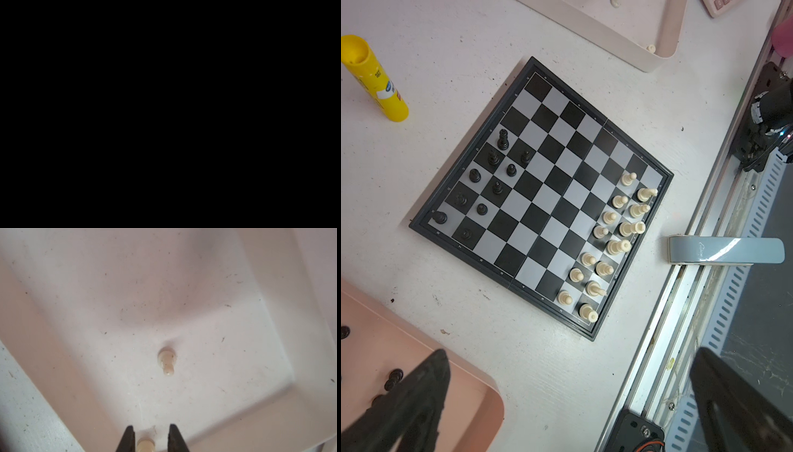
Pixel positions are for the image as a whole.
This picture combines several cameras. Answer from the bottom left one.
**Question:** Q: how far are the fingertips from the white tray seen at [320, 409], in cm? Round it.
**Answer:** It measures 15 centimeters.

